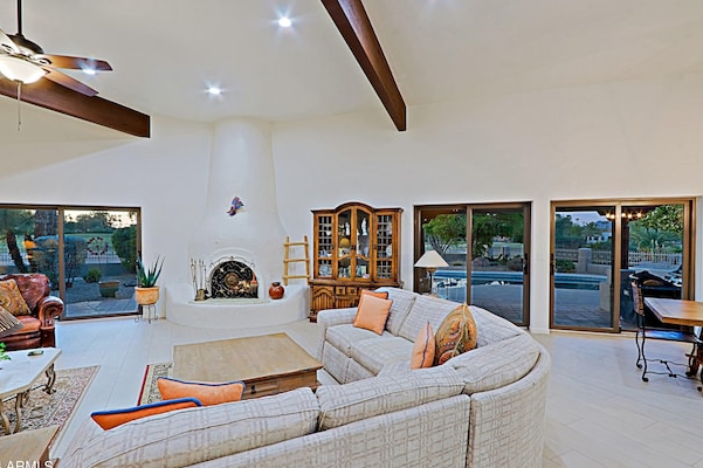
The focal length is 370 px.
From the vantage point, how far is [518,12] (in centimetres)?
342

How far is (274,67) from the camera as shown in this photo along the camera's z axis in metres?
4.53

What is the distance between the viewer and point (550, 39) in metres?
3.92

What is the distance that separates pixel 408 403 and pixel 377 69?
3536 mm

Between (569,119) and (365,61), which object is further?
(569,119)

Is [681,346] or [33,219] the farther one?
[33,219]

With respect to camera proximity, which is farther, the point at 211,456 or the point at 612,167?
the point at 612,167

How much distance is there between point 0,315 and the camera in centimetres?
132

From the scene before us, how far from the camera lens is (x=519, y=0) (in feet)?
10.7

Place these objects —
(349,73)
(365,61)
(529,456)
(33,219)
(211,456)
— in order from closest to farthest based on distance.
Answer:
(211,456), (529,456), (365,61), (349,73), (33,219)

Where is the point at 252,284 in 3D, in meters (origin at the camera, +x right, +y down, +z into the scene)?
(-1.80, 0.92, 6.57)

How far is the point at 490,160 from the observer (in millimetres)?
5687

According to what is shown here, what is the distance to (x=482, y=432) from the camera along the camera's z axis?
1.66 meters

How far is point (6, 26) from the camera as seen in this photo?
3.51 m

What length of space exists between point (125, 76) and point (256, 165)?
2.42 meters

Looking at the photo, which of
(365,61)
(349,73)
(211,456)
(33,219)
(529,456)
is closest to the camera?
(211,456)

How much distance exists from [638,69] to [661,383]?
147 inches

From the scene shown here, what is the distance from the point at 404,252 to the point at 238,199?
3078 mm

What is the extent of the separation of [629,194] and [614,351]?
2.15 m

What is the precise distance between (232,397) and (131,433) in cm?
42

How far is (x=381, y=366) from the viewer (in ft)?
9.35

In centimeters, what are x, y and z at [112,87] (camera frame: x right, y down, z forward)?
(-328, -201, 500)

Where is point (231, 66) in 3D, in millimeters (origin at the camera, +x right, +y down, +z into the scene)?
(-1468, -2040, 4464)
